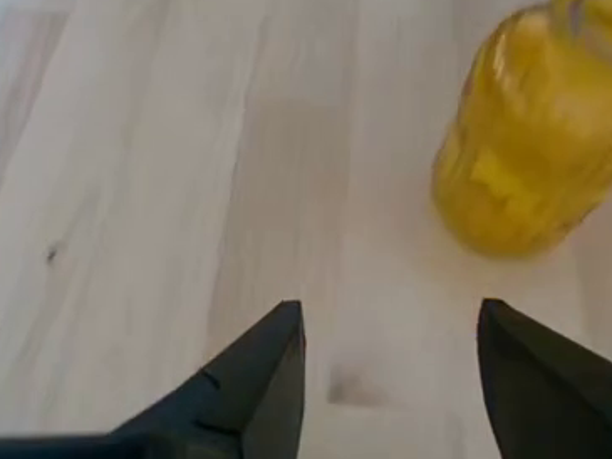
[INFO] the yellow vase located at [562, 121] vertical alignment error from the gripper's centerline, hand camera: up: 3.2 cm
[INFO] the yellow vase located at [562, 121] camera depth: 15.7 cm
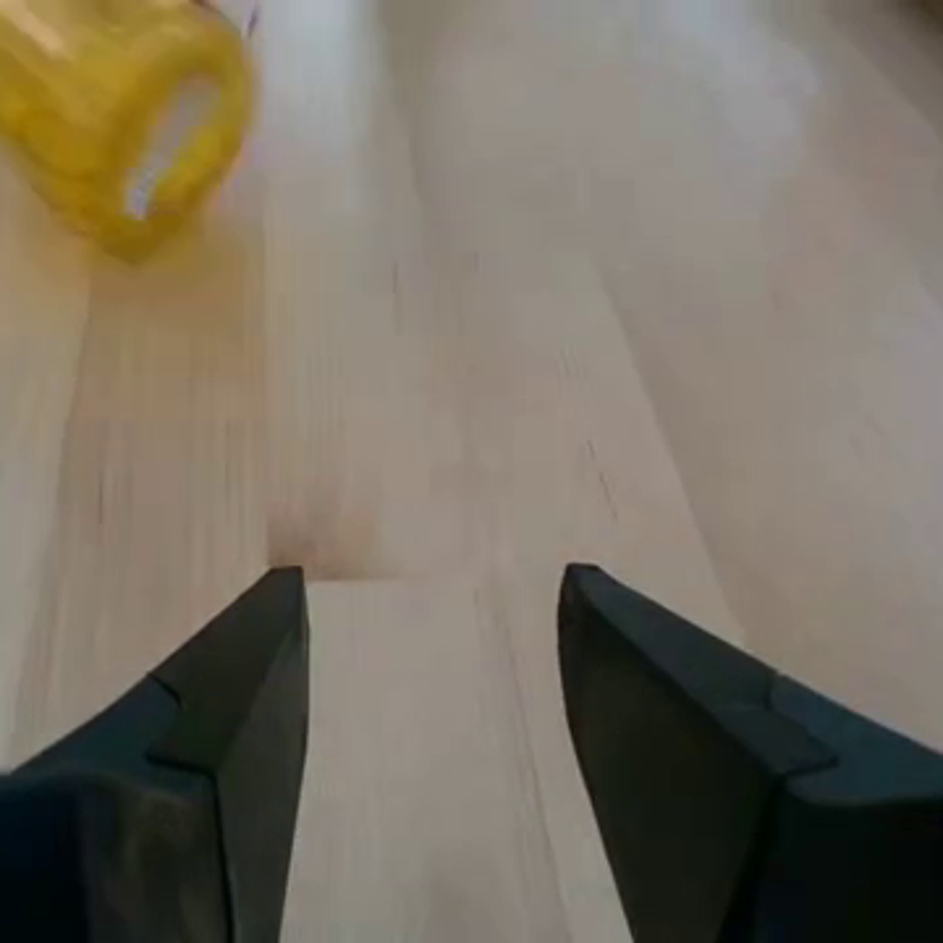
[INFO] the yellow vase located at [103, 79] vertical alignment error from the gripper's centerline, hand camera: up: 7.3 cm
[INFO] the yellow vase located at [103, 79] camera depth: 20.1 cm
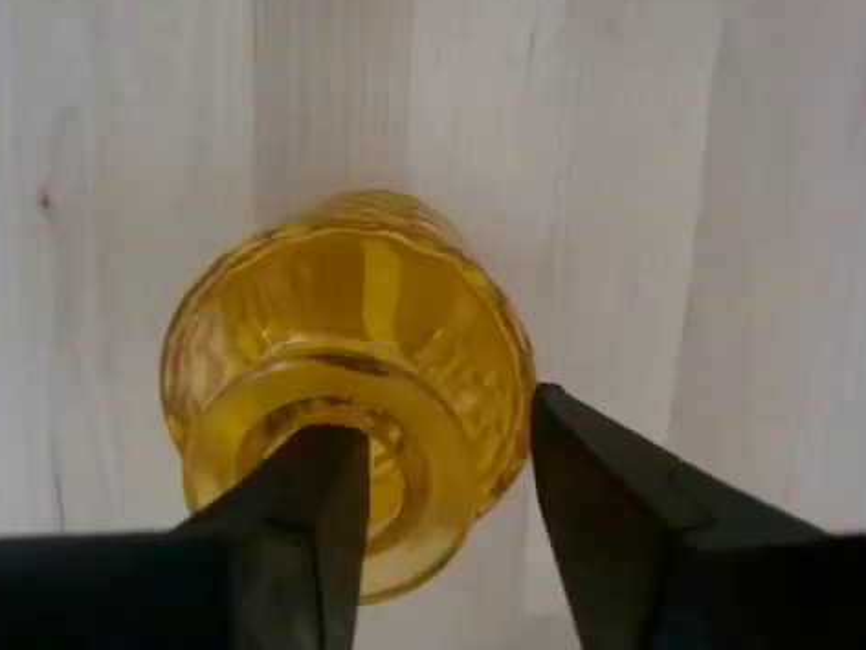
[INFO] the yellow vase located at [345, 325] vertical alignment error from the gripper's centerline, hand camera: up: 2.1 cm
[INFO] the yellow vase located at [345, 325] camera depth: 9.8 cm
